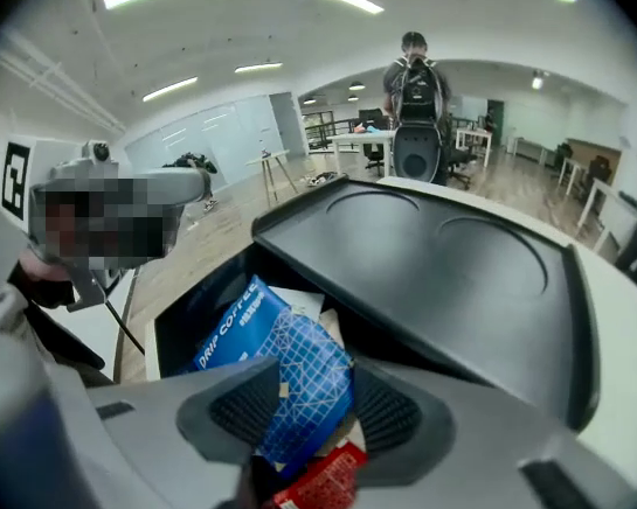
### What is the true 3D distance from the point at <293, 231> to the blue packet at <283, 355> in cm? Roughly is fine. Number only.
10

### Does the blue packet at <283, 355> lie farther from the camera than the point at <293, 231>?
No.

### Estimate depth: the point at <346, 237>. Report lengths in cm. Roughly is fine. Number only.
13

### Which one's nearer, the point at <365, 116> or the point at <329, 408>?
point at <329, 408>

### What distance is the point at <212, 227> from the camera at in cm? Roughly is fine. Number only.
247

### how far between the point at <192, 278> and the point at <329, 408>
Report lengths in cm. Roughly is fine. Number only.
197

### Find the depth of the point at <289, 403>. Report lengths in cm. Roughly is fine. Number only.
9

